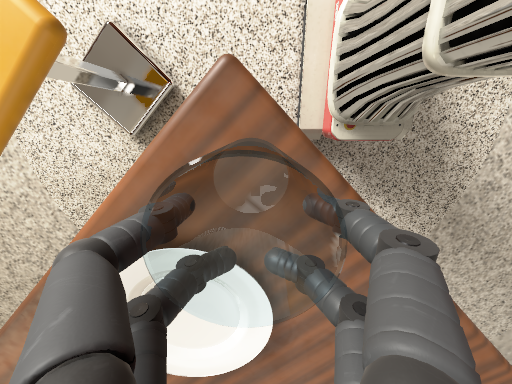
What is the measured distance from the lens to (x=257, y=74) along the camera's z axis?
3.079ft

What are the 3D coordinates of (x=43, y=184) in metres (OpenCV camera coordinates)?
(-1.147, -0.040, 1.117)

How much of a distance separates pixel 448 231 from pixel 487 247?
0.958 feet

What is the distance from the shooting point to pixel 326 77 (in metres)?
0.827

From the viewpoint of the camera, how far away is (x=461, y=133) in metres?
1.026

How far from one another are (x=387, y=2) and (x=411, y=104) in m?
0.321

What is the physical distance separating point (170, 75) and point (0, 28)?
65.2 centimetres

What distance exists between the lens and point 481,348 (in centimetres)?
38.5

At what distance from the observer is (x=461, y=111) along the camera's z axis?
0.991 metres

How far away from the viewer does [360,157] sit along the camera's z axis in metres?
1.066

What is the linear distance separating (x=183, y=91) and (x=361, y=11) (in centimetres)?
74.0

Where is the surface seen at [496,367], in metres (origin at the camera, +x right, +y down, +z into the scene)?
(0.469, 0.342, 0.403)

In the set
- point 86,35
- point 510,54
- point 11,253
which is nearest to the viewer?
point 510,54

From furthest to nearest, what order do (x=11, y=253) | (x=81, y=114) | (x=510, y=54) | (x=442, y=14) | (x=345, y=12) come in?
(x=11, y=253)
(x=81, y=114)
(x=345, y=12)
(x=442, y=14)
(x=510, y=54)

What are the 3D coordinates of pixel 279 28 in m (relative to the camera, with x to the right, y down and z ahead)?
(0.100, -0.695, 0.880)

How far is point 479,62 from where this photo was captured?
0.324m

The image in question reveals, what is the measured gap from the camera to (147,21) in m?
0.872

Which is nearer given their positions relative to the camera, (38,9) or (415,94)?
(38,9)

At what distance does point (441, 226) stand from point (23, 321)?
1.706 m

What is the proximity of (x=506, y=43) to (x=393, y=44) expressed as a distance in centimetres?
23.1

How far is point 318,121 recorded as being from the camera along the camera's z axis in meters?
0.883

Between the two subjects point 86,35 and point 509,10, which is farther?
point 86,35

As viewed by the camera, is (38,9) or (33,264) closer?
(38,9)
